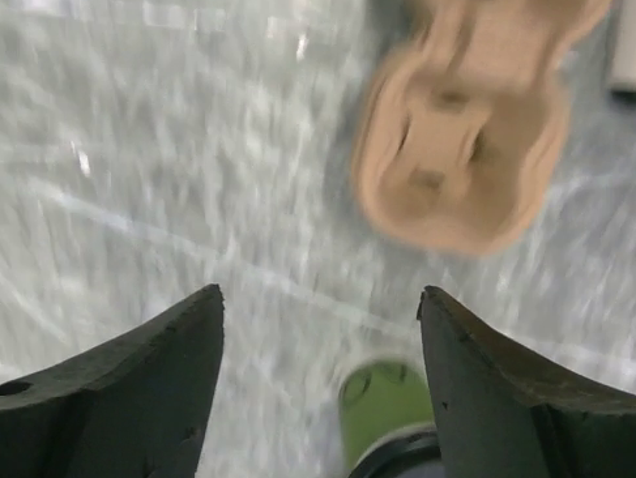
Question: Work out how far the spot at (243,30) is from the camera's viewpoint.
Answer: 288 millimetres

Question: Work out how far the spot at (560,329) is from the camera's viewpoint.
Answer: 392 millimetres

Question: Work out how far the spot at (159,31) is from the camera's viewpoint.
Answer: 284 millimetres

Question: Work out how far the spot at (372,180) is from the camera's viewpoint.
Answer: 258 millimetres

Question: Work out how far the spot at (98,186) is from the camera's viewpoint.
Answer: 309 millimetres

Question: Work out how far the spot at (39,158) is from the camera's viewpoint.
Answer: 299 millimetres

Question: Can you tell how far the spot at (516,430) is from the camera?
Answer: 68 millimetres

